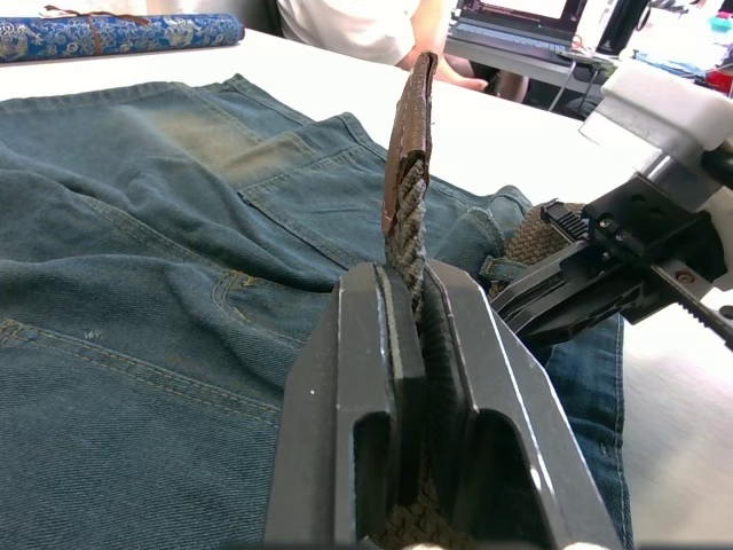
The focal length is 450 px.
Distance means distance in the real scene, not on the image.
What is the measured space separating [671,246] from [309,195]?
0.822 feet

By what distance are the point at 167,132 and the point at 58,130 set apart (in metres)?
0.08

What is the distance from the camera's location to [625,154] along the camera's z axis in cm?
16.4

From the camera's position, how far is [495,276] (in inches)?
10.45

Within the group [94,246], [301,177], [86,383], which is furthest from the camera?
[301,177]

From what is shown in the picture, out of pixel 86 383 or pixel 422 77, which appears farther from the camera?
pixel 86 383

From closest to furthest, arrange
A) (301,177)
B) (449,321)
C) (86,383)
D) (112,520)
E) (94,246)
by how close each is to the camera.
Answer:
1. (449,321)
2. (112,520)
3. (86,383)
4. (94,246)
5. (301,177)

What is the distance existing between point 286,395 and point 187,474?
0.14 m

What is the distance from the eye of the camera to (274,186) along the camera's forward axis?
13.91 inches

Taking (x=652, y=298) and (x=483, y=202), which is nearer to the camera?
(x=652, y=298)

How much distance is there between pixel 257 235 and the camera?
0.29 metres

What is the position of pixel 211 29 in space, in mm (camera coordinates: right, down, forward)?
(-231, -366, 666)

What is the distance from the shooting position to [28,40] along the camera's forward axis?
0.48 m

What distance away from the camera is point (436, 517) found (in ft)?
0.23

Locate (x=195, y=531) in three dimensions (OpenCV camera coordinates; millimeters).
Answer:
(-62, 93, 161)

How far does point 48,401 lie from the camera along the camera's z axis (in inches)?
7.32

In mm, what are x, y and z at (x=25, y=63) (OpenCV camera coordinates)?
(-382, -237, 500)

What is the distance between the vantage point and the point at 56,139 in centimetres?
35.7

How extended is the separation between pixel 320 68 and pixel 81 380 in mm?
614

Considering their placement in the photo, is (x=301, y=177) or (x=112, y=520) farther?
(x=301, y=177)

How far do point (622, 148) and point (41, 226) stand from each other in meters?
0.29

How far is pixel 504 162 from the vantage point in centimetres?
50.6
